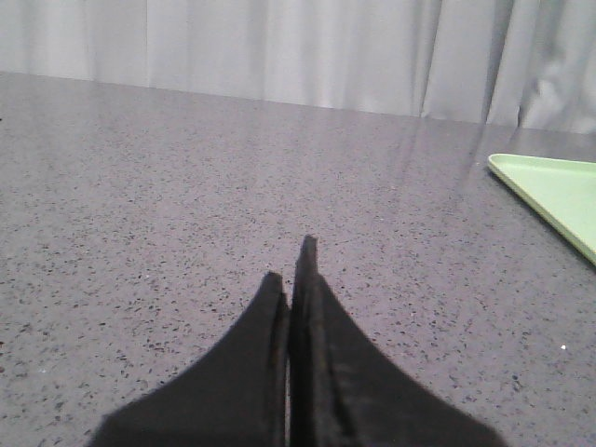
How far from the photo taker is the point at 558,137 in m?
0.73

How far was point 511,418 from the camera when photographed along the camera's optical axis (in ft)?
0.66

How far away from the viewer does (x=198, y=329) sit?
22.9 centimetres

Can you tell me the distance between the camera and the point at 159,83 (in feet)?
2.37

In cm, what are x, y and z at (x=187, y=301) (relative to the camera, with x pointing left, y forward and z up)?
(6.0, 24.8, -5.3)

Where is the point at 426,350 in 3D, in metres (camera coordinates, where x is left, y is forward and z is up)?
(-0.064, 0.233, -0.075)

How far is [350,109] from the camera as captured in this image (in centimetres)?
75.3

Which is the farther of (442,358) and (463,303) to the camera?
(463,303)

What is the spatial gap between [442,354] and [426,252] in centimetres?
10.5

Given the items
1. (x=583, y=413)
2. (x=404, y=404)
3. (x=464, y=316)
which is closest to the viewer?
(x=404, y=404)

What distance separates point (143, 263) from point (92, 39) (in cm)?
54.8

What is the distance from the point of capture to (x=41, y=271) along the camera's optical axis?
0.848 feet

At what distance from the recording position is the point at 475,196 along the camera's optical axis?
1.448 feet

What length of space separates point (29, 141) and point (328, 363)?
46.6 centimetres

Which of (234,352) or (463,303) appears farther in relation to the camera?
(463,303)

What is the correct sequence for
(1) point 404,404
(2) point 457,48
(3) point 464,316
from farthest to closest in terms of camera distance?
(2) point 457,48 → (3) point 464,316 → (1) point 404,404

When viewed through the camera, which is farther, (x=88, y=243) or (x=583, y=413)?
(x=88, y=243)

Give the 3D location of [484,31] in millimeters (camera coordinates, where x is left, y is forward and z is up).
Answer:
(-284, 703, 262)

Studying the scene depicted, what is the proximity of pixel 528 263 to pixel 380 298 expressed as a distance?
13.2cm

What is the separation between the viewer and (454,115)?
758 millimetres

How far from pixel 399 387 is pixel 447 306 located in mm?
216

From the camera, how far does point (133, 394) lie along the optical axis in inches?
7.46

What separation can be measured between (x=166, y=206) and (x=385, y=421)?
312mm
